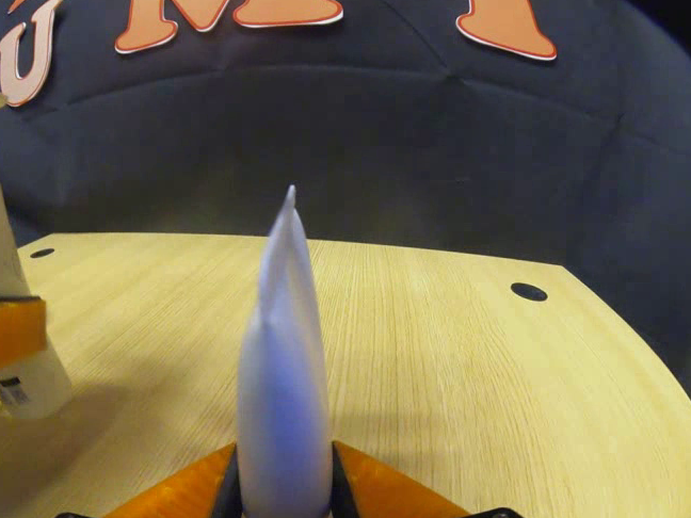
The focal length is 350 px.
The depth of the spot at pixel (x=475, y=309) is 0.373 m.
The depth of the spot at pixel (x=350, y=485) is 0.096 m.
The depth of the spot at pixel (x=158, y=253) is 0.474 m.
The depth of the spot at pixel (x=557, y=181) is 0.450 m.
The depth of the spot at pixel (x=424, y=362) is 0.277 m.
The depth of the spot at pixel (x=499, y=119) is 0.416 m.
